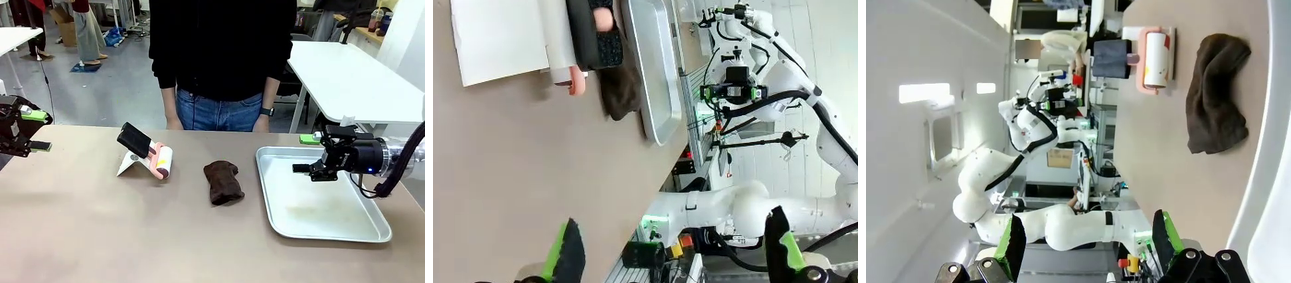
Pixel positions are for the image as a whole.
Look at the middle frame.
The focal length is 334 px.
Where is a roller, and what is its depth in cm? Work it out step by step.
Pixel: (551, 19)
Endpoints: (542, 24), (568, 19)
Size in pixels = √((568 − 542)² + (24 − 19)²) = 26 px
Actual size ≈ 2.5 cm
Depth = focal length × actual size ÷ size in pixels = 334 × 2.5 ÷ 26 = 32.1 cm
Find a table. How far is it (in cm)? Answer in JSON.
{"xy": [434, 166], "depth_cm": 24.2}
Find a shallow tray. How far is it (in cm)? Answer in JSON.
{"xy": [655, 46], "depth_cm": 88.8}
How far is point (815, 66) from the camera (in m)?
3.393
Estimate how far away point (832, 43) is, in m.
3.241
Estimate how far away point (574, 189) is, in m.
0.449
